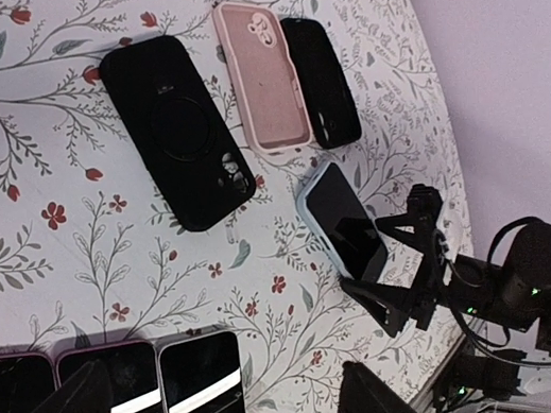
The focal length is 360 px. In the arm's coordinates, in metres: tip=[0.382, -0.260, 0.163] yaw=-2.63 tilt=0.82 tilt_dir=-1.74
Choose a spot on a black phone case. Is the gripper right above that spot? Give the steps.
Black phone case: at (191, 156)
Going straight down, the gripper lands at: (91, 308)
Gap right in the image ≈ 0.068 m
Gap up in the image ≈ 0.110 m
Image right, in the arm's axes = (cos(yaw), sin(yaw)) = (cos(-2.63), sin(-2.63)) = (-0.872, -0.490)
Image up, in the arm's axes = (-sin(yaw), cos(yaw)) = (0.490, -0.872)
Move = gap right · image right + gap up · image up = 0.068 · (-0.872, -0.490) + 0.110 · (0.490, -0.872) = (-0.005, -0.129) m
Target = tip + move = (0.382, -0.260) + (-0.005, -0.129) = (0.377, -0.389) m
Length of the move = √((-0.005)² + (-0.129)²) = 0.129 m
Lined up (within 0.02 m)? 0.129 ≥ 0.02, so no
